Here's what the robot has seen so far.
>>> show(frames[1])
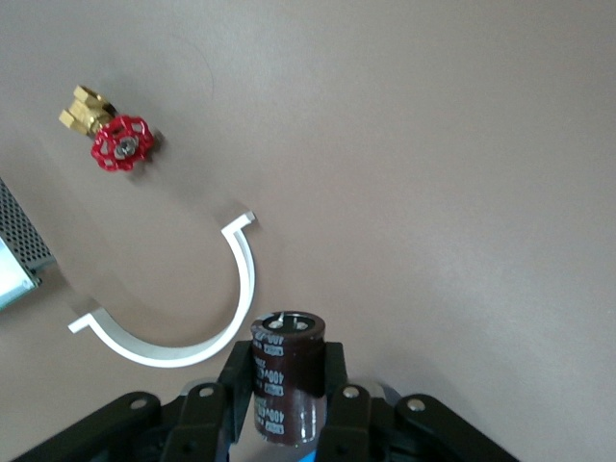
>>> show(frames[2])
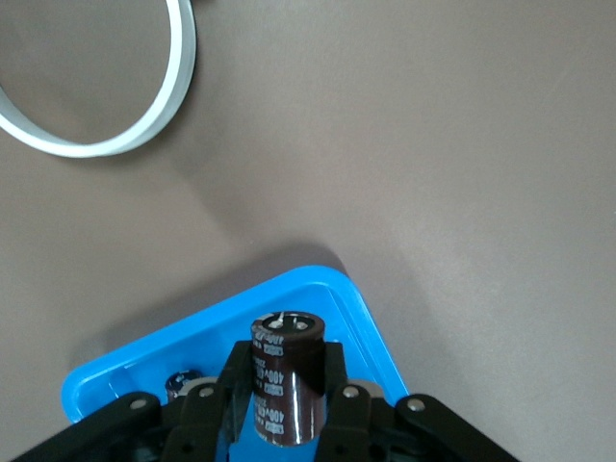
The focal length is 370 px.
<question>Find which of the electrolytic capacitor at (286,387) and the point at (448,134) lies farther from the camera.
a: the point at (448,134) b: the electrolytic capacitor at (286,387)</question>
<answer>a</answer>
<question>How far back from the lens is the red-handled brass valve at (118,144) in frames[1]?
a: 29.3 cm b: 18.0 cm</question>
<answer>a</answer>
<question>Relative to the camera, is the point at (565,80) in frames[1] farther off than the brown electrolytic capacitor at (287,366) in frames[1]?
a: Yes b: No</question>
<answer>a</answer>
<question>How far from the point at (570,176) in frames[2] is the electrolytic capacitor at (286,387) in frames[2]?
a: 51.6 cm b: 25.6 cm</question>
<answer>b</answer>
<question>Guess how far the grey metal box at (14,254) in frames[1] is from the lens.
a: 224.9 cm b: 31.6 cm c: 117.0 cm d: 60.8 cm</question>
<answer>b</answer>
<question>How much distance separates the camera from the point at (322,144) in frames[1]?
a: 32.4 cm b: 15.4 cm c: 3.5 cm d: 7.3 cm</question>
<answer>a</answer>
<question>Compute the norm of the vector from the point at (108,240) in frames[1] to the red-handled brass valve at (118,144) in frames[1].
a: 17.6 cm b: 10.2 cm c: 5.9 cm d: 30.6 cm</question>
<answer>b</answer>
